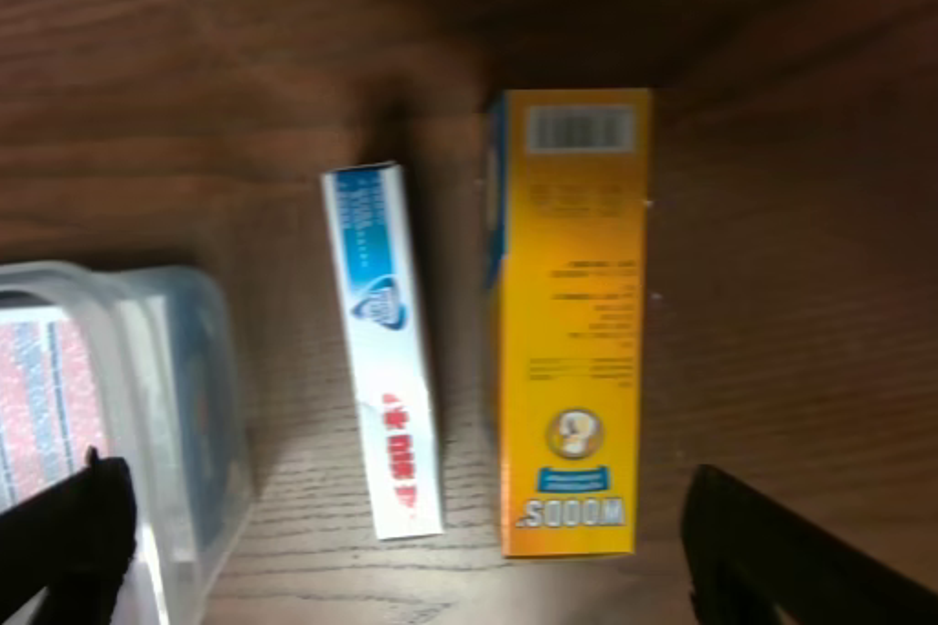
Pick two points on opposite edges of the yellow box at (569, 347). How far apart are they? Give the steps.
Physical size ≈ 13.8 cm
Endpoints: (569, 90), (569, 554)
Apparent size = 554 - 90 = 464 px
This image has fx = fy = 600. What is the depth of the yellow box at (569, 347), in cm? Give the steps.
Distance = focal length · physical size / apparent size = 600 · 13.8 / 464 = 17.8 cm
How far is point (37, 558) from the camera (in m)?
0.068
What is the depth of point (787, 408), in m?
0.227
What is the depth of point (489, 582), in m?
0.247
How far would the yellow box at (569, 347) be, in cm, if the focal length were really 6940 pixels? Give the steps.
Distance = focal length · physical size / apparent size = 6940 · 13.8 / 464 = 206.4 cm
